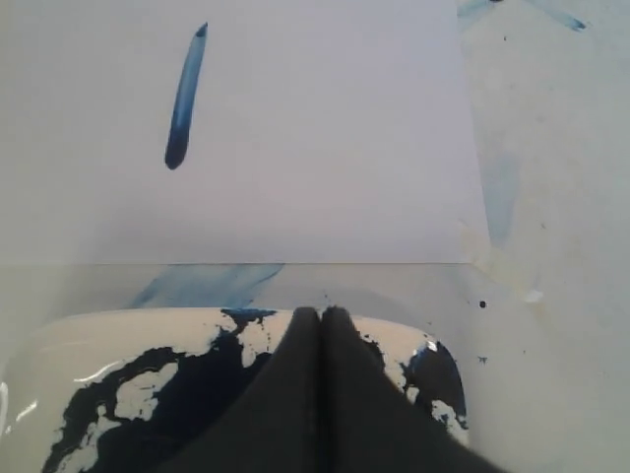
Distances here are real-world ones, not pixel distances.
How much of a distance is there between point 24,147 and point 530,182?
321 mm

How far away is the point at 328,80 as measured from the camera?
1.085ft

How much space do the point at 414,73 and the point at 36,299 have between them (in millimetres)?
276

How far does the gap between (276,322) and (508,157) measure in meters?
0.202

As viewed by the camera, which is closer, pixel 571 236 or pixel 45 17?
pixel 45 17

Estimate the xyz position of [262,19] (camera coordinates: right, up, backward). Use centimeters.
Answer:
(-3.5, 13.4, -33.4)

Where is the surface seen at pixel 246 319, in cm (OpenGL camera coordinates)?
(-3.6, -5.6, -25.9)

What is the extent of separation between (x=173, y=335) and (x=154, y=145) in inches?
4.47

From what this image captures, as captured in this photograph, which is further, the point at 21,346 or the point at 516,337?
the point at 516,337

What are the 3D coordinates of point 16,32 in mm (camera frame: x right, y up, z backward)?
(-180, 110, -296)

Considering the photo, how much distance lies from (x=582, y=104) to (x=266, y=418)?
1.252 feet

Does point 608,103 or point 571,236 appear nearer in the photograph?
point 571,236

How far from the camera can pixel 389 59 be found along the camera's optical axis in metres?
0.346

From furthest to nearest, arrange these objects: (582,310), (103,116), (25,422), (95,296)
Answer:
(582,310) → (103,116) → (95,296) → (25,422)

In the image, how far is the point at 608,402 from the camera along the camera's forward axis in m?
0.306

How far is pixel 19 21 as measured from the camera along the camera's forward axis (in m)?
0.298

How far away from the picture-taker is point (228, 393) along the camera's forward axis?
0.257 meters

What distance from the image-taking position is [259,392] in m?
0.079

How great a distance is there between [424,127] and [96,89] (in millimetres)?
212

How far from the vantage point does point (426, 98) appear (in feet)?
1.123

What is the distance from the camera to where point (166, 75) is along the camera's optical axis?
307 mm

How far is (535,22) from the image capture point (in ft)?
1.269

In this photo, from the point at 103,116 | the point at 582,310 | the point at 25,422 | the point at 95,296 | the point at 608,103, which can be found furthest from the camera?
the point at 608,103
